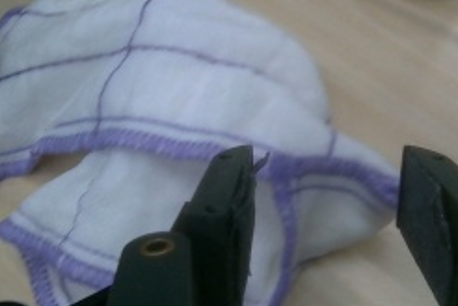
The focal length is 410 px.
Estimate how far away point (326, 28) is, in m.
0.220
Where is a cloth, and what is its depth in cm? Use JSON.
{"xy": [148, 112], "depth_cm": 14.8}
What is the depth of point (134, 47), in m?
0.164
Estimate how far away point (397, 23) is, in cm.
22.0
